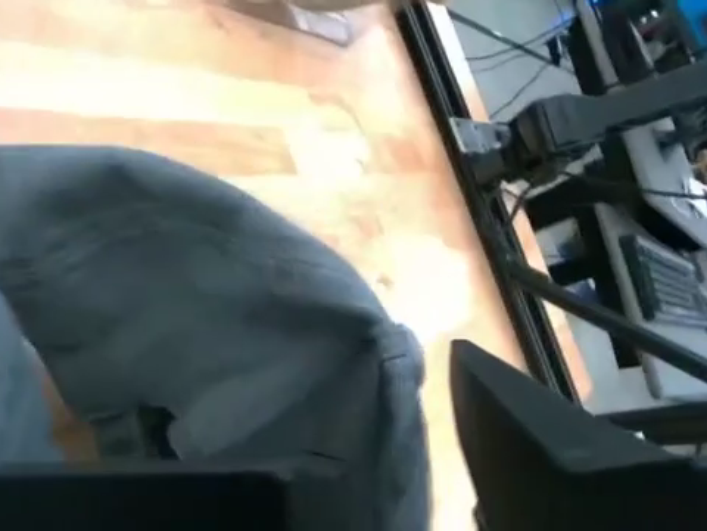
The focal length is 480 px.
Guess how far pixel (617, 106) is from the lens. 550 mm
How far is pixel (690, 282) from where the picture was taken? 1068 mm
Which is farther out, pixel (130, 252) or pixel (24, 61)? Pixel (24, 61)
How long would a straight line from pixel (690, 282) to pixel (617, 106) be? 729 mm
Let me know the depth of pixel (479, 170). 640 mm
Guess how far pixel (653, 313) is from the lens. 823 mm
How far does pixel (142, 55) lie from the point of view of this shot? 365 mm
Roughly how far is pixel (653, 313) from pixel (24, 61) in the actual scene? 926 mm
